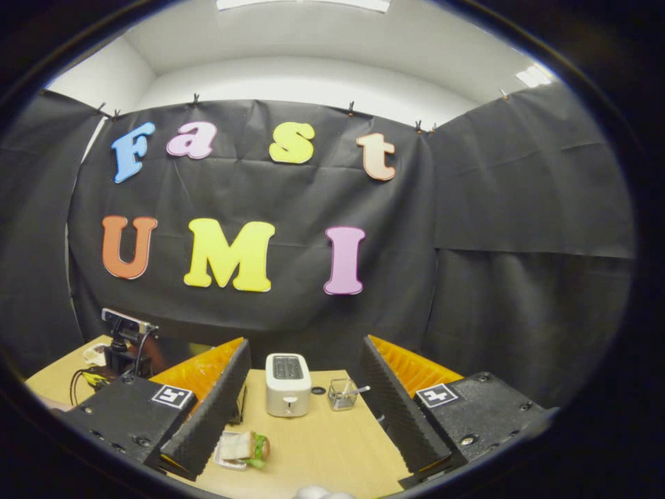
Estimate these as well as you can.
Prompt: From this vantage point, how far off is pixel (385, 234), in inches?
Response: 36.6 in

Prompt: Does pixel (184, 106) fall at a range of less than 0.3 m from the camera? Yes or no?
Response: No

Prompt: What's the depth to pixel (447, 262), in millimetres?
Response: 895 mm

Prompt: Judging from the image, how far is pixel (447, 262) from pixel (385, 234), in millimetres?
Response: 319 mm

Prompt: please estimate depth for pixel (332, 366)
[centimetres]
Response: 85.7 cm

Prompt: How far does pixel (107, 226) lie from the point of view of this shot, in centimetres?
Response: 59.3 cm

